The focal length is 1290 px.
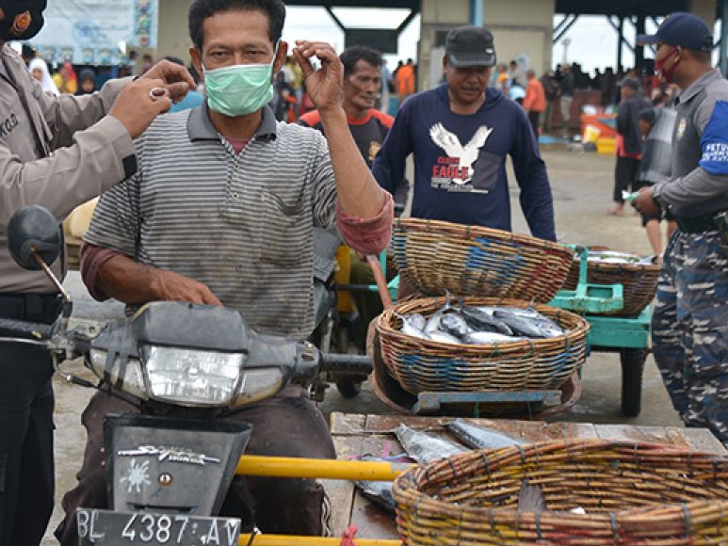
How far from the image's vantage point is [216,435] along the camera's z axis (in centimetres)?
271

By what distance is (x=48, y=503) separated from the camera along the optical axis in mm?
3589

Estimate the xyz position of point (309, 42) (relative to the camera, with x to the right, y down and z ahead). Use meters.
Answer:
(-0.14, -0.60, 3.33)

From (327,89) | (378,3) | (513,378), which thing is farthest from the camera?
(378,3)

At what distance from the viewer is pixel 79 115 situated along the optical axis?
12.3 feet

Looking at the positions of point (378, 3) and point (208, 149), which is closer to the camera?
point (208, 149)

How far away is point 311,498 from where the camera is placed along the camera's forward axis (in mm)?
3207

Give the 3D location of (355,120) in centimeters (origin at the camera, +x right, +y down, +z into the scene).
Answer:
(-6, -99, 834)

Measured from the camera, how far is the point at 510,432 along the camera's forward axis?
15.8ft

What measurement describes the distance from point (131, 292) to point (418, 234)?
9.49 ft

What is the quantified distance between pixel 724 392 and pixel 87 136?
4.06 metres

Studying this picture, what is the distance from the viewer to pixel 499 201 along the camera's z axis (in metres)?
6.75

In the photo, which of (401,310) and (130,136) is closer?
(130,136)

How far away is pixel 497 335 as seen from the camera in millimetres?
5788

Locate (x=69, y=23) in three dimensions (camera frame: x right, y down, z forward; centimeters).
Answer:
(-641, -544, 2788)

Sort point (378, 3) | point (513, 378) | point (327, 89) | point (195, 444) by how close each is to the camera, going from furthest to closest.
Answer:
point (378, 3) → point (513, 378) → point (327, 89) → point (195, 444)

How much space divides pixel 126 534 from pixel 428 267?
3.92 meters

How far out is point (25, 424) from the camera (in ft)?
10.9

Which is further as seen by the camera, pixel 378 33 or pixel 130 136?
pixel 378 33

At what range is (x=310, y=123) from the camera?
8.05m

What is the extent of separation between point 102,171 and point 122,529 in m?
0.91

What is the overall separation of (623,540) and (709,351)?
3.95 metres

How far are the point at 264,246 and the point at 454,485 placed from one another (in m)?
0.99
